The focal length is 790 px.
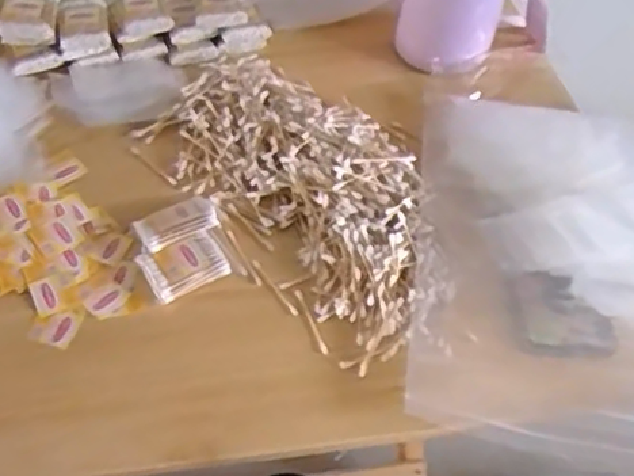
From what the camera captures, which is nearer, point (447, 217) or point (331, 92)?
point (447, 217)

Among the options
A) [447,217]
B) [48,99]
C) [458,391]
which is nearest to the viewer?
[458,391]

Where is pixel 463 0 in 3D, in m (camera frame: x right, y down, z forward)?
(0.150, -0.248, 0.877)

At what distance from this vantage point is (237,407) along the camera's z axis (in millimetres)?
650

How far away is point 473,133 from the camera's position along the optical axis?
0.843m

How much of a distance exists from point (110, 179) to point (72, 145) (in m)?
0.067

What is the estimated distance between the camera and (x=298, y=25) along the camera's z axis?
0.966 meters

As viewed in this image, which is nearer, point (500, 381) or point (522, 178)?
point (500, 381)

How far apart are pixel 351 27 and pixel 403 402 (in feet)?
1.642

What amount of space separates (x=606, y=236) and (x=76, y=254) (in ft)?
1.567

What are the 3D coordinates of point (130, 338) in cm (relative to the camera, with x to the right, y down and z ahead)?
(-16.4, 8.9, 68.1)

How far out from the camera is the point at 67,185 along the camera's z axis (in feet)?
2.571

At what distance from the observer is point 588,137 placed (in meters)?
0.846

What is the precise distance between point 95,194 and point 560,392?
1.509 feet

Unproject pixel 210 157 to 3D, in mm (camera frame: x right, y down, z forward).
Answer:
(-109, -82, 807)

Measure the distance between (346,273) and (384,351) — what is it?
80 millimetres

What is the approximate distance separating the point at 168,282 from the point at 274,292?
3.79 inches

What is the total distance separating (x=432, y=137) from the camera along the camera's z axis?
2.794 ft

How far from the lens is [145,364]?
2.183 ft

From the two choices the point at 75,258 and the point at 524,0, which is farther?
the point at 524,0

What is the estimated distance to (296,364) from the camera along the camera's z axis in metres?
0.681

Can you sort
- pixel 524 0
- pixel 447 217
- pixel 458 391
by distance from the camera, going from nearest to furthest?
pixel 458 391 < pixel 447 217 < pixel 524 0

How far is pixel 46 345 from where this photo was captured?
668mm
